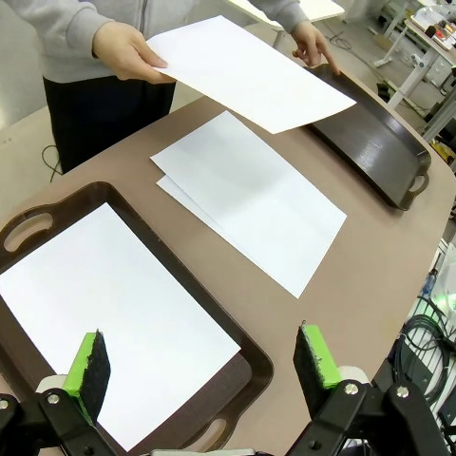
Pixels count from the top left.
(1) I'd like the real length of the white sheet at (261,204), please. Answer in a sentence.
Solution: In the real world, the longest dimension of the white sheet at (261,204) is about 327 millimetres.
